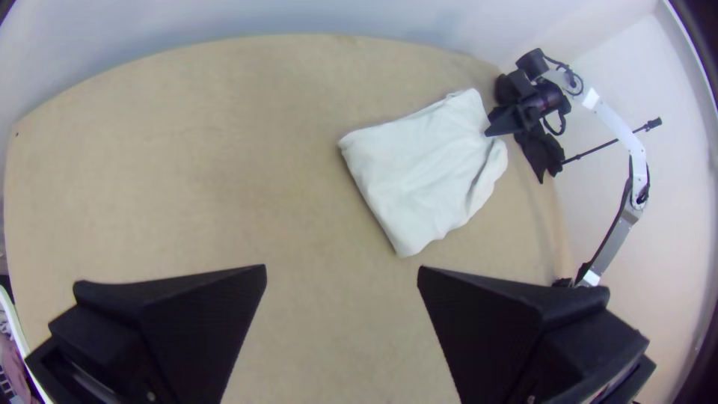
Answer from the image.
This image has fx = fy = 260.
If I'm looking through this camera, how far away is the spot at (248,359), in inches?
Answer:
8.3 inches
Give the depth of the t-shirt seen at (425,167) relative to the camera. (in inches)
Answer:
13.6 inches
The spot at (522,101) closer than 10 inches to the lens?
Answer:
No
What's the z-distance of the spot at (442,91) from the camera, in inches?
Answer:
17.6 inches
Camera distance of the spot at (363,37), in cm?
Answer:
39.9 centimeters
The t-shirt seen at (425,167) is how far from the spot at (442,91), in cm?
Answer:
21.7 centimeters
